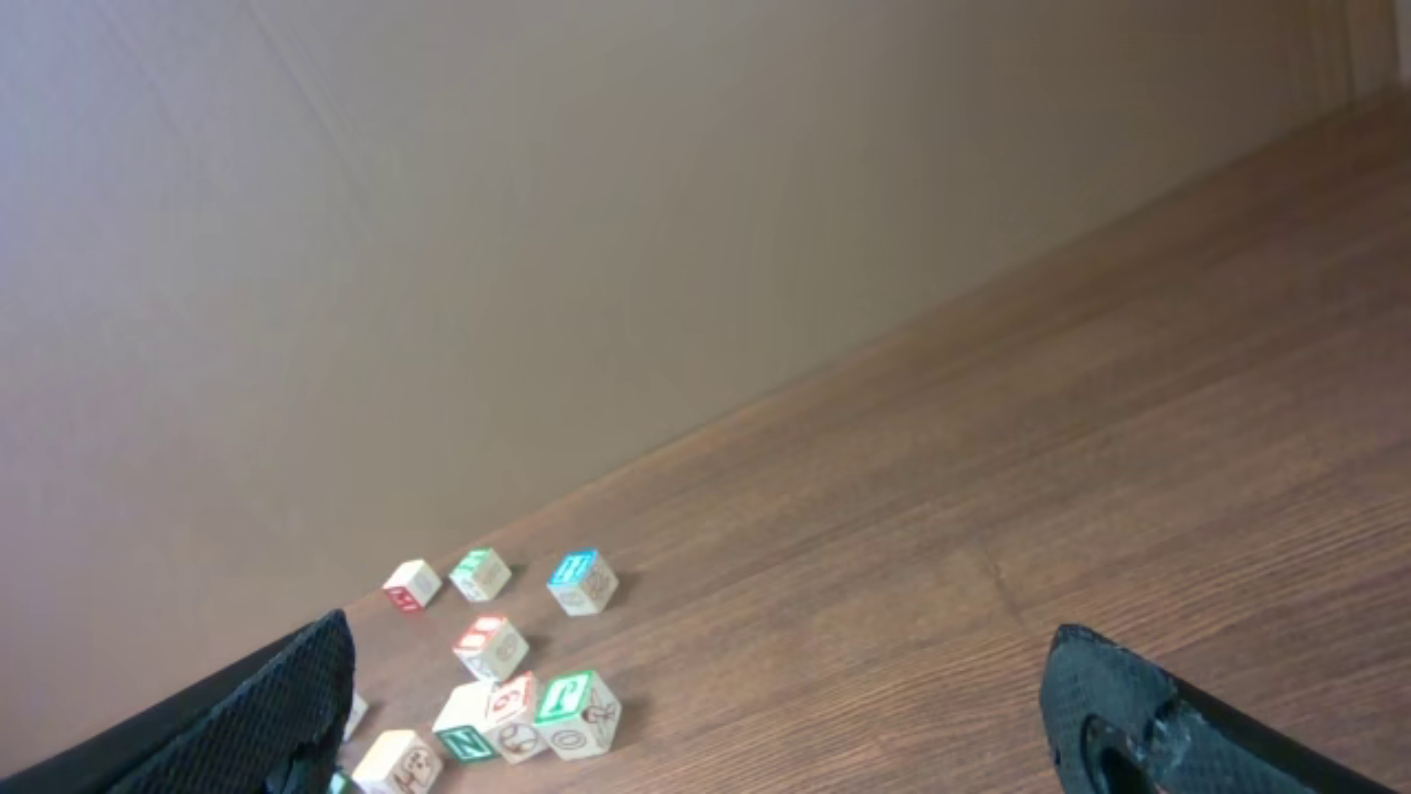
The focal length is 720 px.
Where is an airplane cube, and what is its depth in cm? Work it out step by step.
Pixel: (580, 583)
Edges: (565, 559), (603, 610)
Span in pixels = sqrt((603 - 565)^2 + (610 - 559)^2) = 64 px
Real span ≈ 4.2 cm
Depth = focal length * real span / span in pixels = 720 * 4.2 / 64 = 47.2 cm
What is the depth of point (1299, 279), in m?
0.409
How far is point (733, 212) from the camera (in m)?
0.580
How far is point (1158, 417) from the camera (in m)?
0.369
